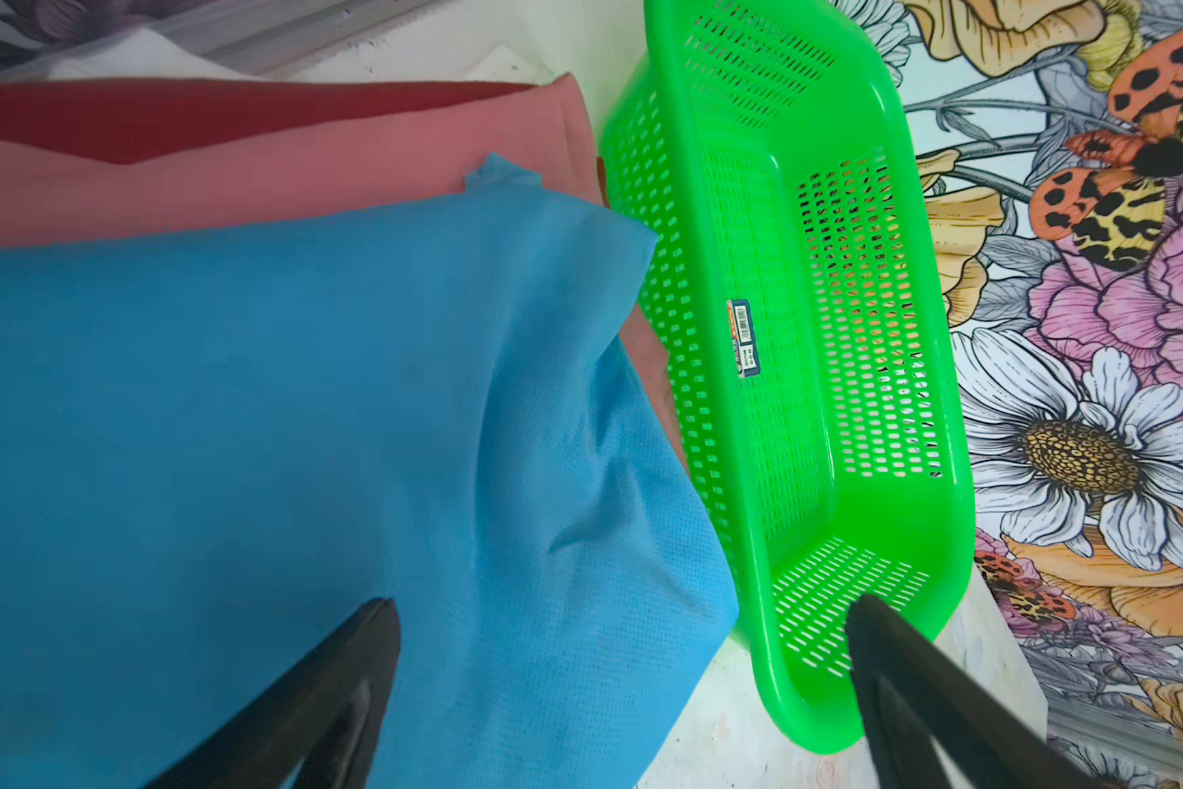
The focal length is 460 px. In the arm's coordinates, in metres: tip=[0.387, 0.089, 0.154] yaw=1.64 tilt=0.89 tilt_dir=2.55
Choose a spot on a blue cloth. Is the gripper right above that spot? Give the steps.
Blue cloth: pixel (453, 491)
Where the gripper would land: (527, 585)
Error right in the image ~ -0.019 m
Error up in the image ~ 0.024 m
Image right, in the arm's axes = (cos(yaw), sin(yaw)) = (cos(1.64), sin(1.64)) = (-0.069, 0.998)
Image up, in the arm's axes = (-sin(yaw), cos(yaw)) = (-0.998, -0.069)
Move = error right * image right + error up * image up = -0.019 * (-0.069, 0.998) + 0.024 * (-0.998, -0.069) = (-0.023, -0.021) m
Target = tip + move = (0.387, 0.089) + (-0.023, -0.021) = (0.364, 0.068) m
Length of the move = sqrt((-0.023)**2 + (-0.021)**2) = 0.031 m
Lined up (within 0.02 m)? 0.031 >= 0.02, so no
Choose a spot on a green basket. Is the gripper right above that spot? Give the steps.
Green basket: pixel (758, 150)
Where the gripper would land: (527, 585)
Error right in the image ~ 0.237 m
Error up in the image ~ 0.268 m
Image right, in the arm's axes = (cos(yaw), sin(yaw)) = (cos(1.64), sin(1.64)) = (-0.069, 0.998)
Image up, in the arm's axes = (-sin(yaw), cos(yaw)) = (-0.998, -0.069)
Move = error right * image right + error up * image up = 0.237 * (-0.069, 0.998) + 0.268 * (-0.998, -0.069) = (-0.284, 0.218) m
Target = tip + move = (0.387, 0.089) + (-0.284, 0.218) = (0.103, 0.307) m
Length of the move = sqrt((-0.284)**2 + 0.218**2) = 0.358 m
Lined up (within 0.02 m)? 0.358 >= 0.02, so no
